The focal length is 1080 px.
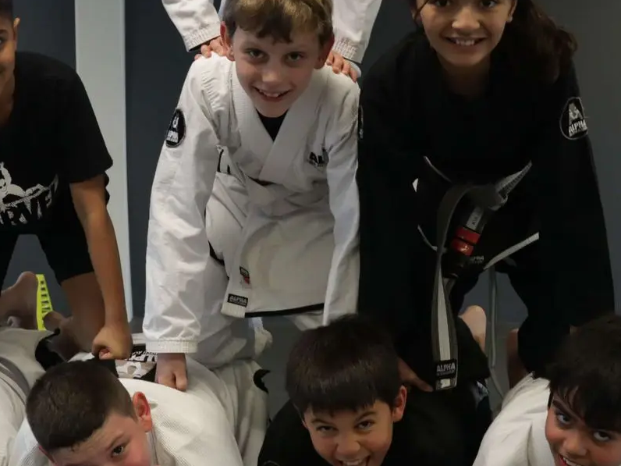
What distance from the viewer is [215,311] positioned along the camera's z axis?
8.73ft

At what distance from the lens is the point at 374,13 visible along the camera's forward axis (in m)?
2.98

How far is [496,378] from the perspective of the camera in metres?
3.55

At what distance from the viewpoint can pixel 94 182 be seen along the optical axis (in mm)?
2811

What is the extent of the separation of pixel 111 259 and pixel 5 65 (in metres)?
0.55

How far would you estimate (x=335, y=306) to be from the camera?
250 centimetres

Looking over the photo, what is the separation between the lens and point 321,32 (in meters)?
2.35

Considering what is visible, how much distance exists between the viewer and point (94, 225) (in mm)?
2754

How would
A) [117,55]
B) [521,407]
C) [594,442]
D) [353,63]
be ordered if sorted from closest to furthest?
[594,442] → [521,407] → [353,63] → [117,55]

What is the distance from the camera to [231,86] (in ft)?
8.34

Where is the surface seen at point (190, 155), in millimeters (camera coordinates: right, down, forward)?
(-284, -183, 2537)

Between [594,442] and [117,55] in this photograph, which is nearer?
[594,442]

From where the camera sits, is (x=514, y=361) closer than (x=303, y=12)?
No

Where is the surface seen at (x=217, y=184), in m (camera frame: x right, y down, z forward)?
(-0.24, -0.12, 2.71)

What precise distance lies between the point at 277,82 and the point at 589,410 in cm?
96

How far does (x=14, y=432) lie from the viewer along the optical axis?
263cm

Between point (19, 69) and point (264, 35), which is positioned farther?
point (19, 69)

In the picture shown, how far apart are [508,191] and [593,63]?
328cm

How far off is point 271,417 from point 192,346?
701mm

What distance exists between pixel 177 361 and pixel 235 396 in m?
0.27

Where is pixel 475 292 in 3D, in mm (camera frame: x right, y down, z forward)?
(777, 279, 5152)

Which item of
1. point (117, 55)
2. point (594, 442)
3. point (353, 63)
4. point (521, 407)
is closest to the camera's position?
point (594, 442)

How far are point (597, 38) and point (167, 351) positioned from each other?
3.85m
